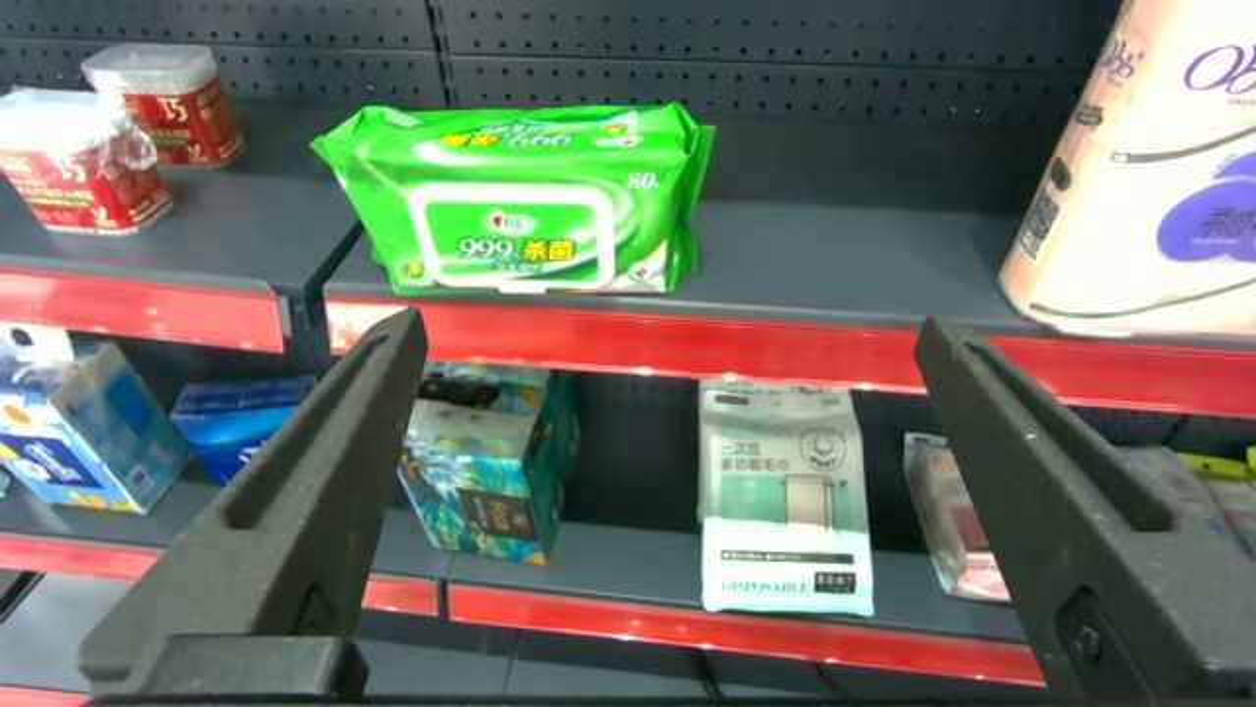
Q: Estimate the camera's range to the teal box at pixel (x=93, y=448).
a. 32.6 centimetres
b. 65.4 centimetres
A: b
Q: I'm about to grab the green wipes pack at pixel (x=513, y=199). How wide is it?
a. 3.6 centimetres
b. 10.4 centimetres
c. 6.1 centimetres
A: b
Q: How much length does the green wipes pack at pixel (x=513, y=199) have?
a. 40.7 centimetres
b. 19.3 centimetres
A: b
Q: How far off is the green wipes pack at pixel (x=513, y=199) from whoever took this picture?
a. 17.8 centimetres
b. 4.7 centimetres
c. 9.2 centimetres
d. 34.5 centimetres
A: d
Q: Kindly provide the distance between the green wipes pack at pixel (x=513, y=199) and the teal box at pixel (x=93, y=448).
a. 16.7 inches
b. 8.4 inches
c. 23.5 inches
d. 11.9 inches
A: c
